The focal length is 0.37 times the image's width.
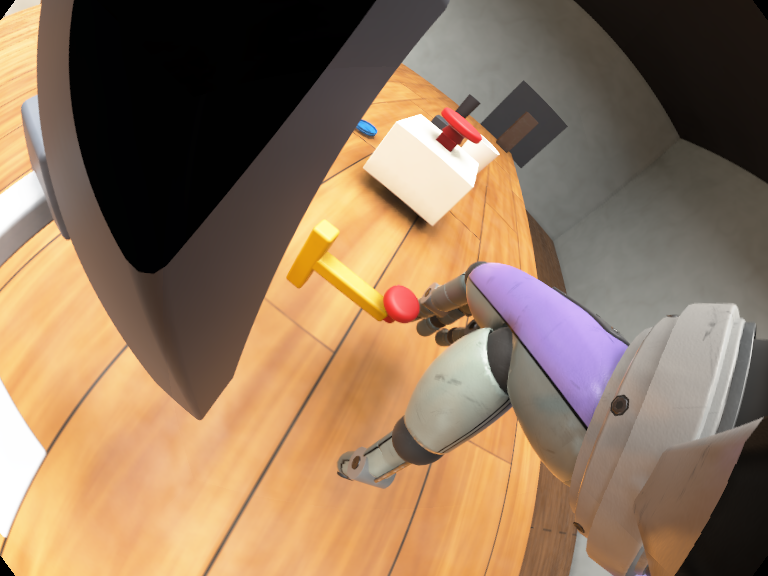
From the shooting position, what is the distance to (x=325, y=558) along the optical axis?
0.123 m

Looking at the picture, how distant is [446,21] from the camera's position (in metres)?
2.865

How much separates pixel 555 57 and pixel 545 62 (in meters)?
0.198

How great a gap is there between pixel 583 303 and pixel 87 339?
4.038 metres

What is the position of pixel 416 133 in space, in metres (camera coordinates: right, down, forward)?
(0.039, -0.183, 0.299)

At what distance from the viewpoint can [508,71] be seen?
3.093m

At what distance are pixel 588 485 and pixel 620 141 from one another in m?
5.330

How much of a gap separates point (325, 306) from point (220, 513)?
0.178 m

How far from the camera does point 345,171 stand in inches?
13.96

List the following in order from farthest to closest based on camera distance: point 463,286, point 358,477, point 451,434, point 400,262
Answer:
point 400,262, point 463,286, point 358,477, point 451,434

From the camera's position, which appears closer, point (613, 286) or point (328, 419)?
point (328, 419)

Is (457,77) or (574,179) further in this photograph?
(574,179)

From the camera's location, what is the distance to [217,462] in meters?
0.127

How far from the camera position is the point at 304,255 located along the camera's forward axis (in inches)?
5.88

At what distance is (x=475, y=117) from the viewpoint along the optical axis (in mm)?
3775

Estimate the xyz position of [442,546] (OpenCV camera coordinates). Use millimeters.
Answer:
(50, 220, 165)

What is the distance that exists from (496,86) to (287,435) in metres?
4.841

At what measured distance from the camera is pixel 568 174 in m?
3.719

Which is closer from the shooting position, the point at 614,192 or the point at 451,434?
the point at 451,434

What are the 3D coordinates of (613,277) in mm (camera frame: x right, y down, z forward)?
(2920, -134, 2757)

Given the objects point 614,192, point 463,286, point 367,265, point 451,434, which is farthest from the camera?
point 614,192

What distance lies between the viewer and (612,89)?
2.517 meters

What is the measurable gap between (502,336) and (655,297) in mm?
3444
